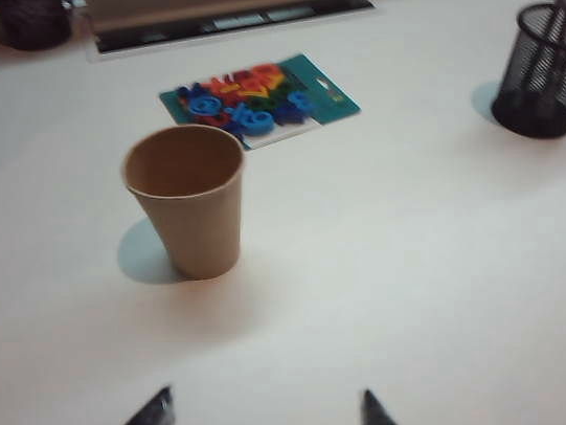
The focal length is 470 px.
The z-distance from the camera to point 300,213 is 15.8 in.
From the camera's viewpoint, the farther of the paper cup seen at 189,211 and point 298,142 is point 298,142.
Weighing point 544,400 against point 318,194 for camera distance, the nearer is point 544,400.
